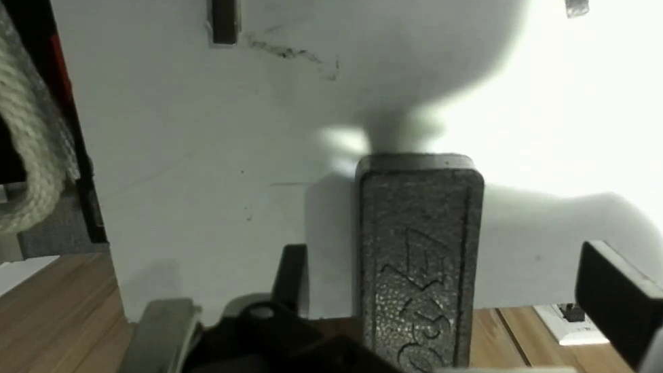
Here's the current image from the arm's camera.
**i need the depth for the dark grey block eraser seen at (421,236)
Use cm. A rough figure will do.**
22 cm

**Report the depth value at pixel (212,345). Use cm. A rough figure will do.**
11 cm

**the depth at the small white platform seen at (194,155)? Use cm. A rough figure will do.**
23 cm

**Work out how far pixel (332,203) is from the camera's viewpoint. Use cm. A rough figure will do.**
23 cm

